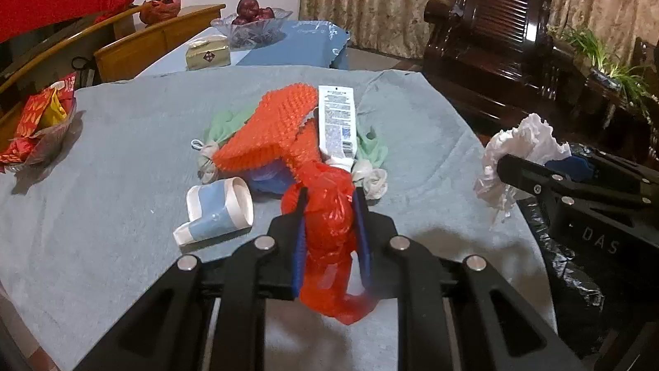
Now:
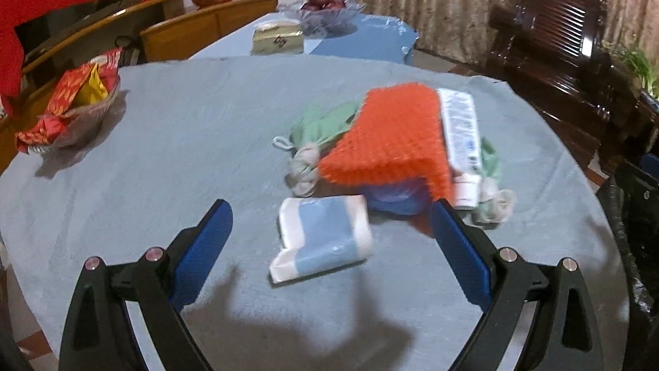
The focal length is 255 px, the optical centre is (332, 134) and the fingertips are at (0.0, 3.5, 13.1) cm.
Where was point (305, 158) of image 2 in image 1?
[206, 153]
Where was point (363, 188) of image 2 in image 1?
[243, 173]
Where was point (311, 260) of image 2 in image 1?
[197, 227]
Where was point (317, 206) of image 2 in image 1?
[209, 189]
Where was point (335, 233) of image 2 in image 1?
[216, 207]
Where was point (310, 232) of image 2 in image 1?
[204, 209]
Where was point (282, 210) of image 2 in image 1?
[188, 194]
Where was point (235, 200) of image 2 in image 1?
[162, 191]
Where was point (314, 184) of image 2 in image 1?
[214, 174]
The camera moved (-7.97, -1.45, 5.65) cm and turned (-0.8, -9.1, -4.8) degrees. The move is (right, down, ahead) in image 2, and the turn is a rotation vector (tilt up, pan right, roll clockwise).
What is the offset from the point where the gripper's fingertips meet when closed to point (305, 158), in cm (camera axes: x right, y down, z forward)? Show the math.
Same point in image 1: (206, 153)
Lens distortion: too large to triangulate
Depth by eye ≈ 23.9 cm
Right of the camera = (x - centre x) · depth / focal length = (305 - 332) · 23.9 / 255 = -2.5 cm
Down from the camera = (y - centre y) · depth / focal length = (158 - 134) · 23.9 / 255 = 2.2 cm
From the fingertips = (right, down, depth) - fingertips = (-2.5, 2.2, 23.9) - (0.0, 3.5, 13.1) = (-2.5, -1.3, 10.8) cm
Would the fingertips close on that exact spot? no
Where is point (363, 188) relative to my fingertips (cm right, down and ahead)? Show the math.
Same point in image 1: (243, 173)
Lens distortion: too large to triangulate
Depth by eye ≈ 21.2 cm
Right of the camera ≈ 2.7 cm
Down from the camera ≈ 4.6 cm
From the fingertips = (right, down, depth) - fingertips = (2.7, 4.6, 21.2) - (0.0, 3.5, 13.1) = (2.7, 1.1, 8.1) cm
Would the fingertips close on that exact spot? no
